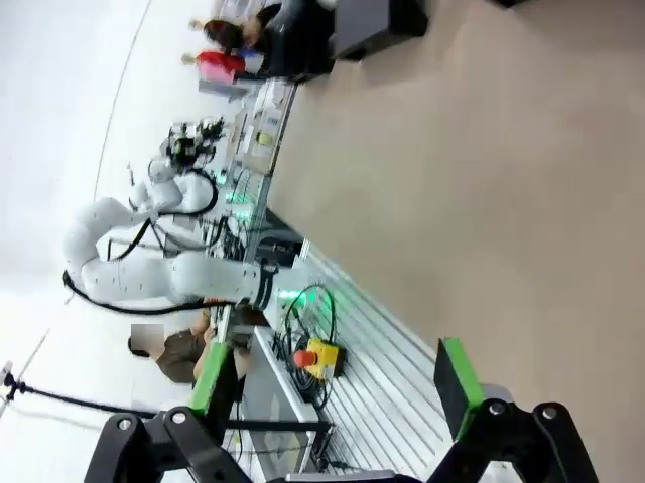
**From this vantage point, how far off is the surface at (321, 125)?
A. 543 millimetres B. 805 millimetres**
B. 805 millimetres

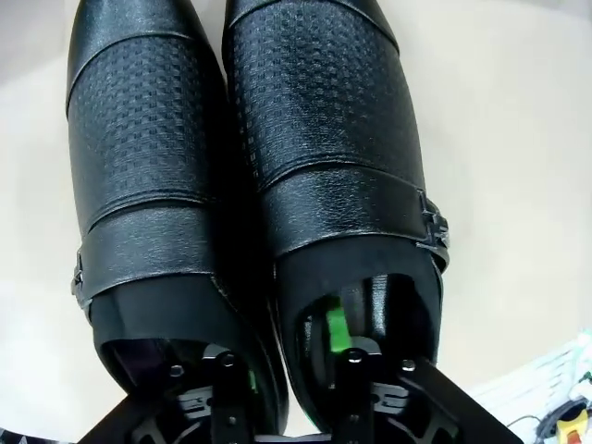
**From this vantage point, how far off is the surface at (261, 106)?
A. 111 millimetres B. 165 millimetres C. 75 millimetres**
A. 111 millimetres

